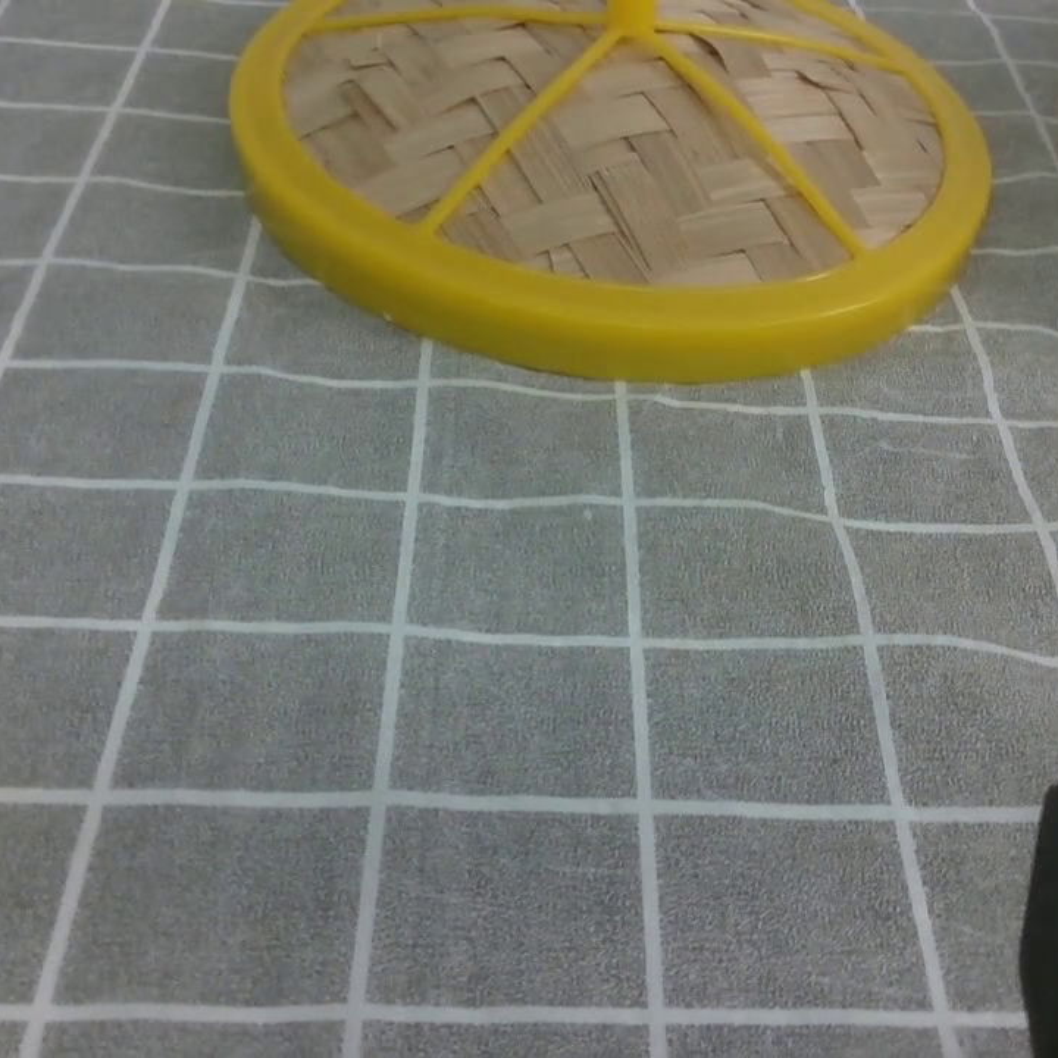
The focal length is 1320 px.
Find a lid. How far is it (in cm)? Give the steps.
Location: (714, 163)
Endpoints: (303, 143), (941, 143)
Size in the image = 941 - 303 = 638 px
Physical size ≈ 18.3 cm
Distance = focal length · physical size / size in the image = 1320 · 18.3 / 638 = 37.9 cm
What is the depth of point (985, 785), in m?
0.250
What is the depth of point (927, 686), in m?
0.265
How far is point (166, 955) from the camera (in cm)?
20.6
